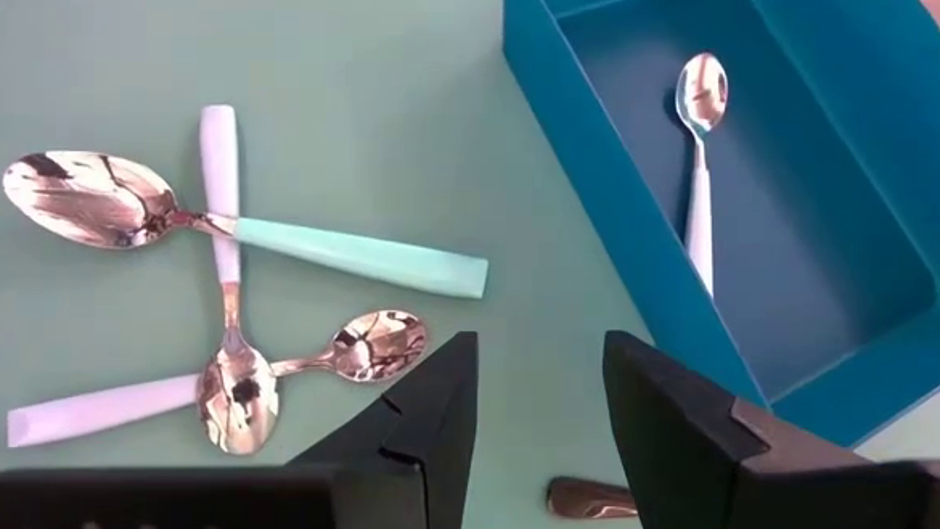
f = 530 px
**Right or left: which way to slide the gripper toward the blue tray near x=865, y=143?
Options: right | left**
right

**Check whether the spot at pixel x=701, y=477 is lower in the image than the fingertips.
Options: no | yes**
yes

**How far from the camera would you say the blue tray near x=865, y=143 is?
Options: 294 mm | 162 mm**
294 mm

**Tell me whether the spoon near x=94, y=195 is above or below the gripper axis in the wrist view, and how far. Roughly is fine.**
12 mm up

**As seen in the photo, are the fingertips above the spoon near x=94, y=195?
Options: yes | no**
no

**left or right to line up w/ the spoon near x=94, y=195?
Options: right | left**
left

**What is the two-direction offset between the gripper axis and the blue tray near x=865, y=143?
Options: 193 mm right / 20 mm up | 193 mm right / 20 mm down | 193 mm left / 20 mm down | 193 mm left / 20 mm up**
193 mm right / 20 mm up

